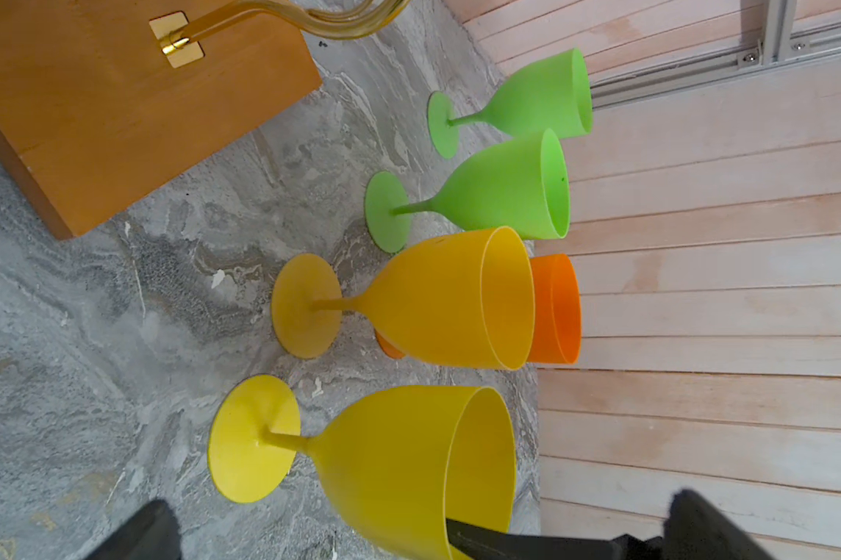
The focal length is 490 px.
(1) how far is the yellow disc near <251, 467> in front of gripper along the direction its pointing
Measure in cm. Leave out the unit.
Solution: 15.8
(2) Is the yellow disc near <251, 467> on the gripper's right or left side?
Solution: left
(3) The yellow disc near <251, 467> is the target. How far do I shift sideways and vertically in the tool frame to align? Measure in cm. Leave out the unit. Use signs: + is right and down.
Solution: (-10.9, 17.8)
